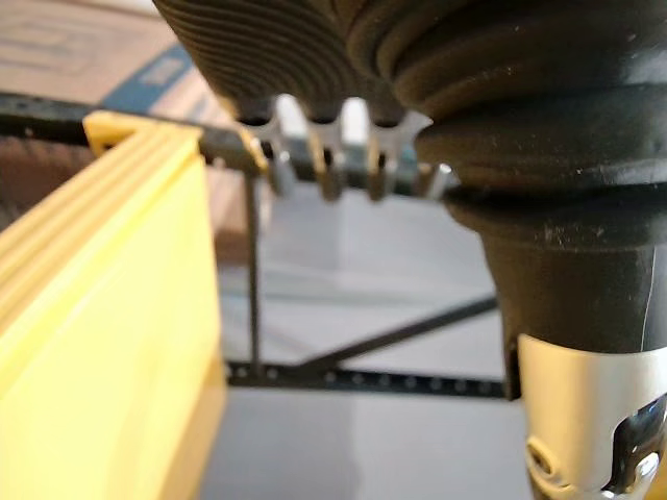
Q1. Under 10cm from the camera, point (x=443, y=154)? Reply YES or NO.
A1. YES

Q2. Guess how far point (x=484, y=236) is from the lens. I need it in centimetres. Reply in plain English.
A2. Seen from the camera, point (x=484, y=236) lies at a depth of 6.3cm.

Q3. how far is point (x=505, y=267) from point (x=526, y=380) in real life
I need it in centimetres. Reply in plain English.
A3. In the real scene, point (x=526, y=380) and point (x=505, y=267) are separated by 2.5cm, point to point.

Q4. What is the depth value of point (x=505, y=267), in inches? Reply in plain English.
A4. Point (x=505, y=267) appears at a camera distance of 2.4in.

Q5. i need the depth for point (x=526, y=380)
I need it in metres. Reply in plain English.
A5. In this image, the depth of point (x=526, y=380) is roughly 0.065m.

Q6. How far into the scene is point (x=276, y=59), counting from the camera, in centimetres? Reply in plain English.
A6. Seen from the camera, point (x=276, y=59) lies at a depth of 7.6cm.

